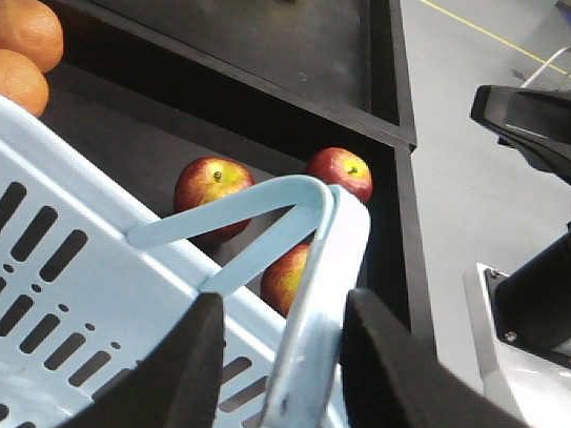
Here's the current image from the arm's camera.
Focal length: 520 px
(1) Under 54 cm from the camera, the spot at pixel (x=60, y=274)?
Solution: yes
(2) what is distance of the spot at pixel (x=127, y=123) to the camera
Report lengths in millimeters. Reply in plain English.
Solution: In this image, the depth of the spot at pixel (x=127, y=123) is roughly 561 mm.
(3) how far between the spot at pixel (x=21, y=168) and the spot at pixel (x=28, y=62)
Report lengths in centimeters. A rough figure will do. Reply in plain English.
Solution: From the spot at pixel (x=21, y=168) to the spot at pixel (x=28, y=62) it is 28 cm.
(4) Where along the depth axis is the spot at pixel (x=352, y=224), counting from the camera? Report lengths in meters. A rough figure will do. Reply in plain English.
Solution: The estimated depth of the spot at pixel (x=352, y=224) from the camera is 0.14 m.
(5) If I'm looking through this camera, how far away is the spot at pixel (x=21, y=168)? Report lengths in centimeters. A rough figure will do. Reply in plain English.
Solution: From the viewpoint of this photo, the spot at pixel (x=21, y=168) is 23 cm away.
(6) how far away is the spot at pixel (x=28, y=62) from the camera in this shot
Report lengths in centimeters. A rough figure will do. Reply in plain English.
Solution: The depth of the spot at pixel (x=28, y=62) is 46 cm.
